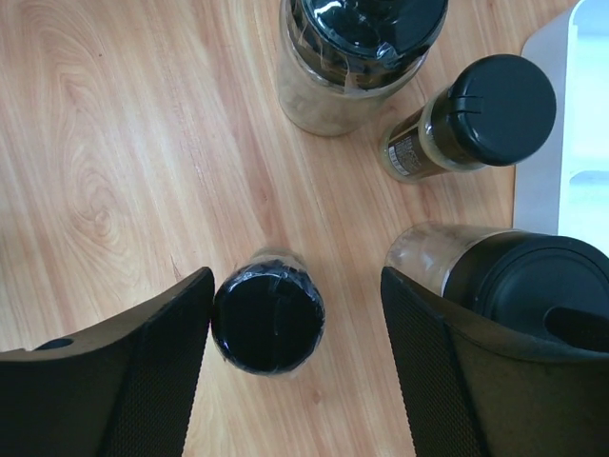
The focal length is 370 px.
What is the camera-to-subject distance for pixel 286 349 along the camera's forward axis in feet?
0.422

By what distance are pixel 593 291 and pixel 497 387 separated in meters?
0.101

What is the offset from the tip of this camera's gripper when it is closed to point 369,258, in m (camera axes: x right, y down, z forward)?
(0.046, 0.000, 0.089)

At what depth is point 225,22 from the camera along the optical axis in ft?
0.742

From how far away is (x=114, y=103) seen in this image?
0.735 ft

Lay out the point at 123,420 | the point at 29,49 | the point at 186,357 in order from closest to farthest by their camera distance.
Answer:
the point at 123,420 → the point at 186,357 → the point at 29,49

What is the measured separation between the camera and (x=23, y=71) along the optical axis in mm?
220

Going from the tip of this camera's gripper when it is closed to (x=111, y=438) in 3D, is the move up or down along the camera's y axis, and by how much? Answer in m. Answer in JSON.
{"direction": "down", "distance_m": 0.021}

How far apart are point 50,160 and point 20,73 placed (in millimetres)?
54

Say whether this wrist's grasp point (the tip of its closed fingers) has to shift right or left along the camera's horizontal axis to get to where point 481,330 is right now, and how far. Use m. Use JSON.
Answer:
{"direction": "right", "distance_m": 0.042}

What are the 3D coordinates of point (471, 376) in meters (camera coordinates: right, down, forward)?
(0.033, 0.029, 0.070)

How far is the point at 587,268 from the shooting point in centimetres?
13.2

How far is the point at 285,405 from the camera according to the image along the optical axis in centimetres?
23.9

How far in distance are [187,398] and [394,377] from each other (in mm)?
169

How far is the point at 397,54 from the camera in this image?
0.411 feet

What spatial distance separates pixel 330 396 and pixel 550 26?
0.262 meters

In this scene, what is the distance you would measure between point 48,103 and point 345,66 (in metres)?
0.194

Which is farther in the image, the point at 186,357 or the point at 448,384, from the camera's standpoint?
the point at 186,357

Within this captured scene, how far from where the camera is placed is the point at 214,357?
23.4 cm

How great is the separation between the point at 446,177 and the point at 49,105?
252 mm

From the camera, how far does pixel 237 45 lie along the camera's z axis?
227mm

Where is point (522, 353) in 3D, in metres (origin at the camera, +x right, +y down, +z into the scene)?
(0.039, 0.022, 0.063)

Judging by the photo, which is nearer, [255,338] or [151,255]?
[255,338]

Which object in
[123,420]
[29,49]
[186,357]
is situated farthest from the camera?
[29,49]

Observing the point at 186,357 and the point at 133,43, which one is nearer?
the point at 186,357

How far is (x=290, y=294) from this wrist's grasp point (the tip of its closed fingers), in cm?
2.1

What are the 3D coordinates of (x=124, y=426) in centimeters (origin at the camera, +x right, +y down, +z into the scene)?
(-3.5, 4.0, 7.3)
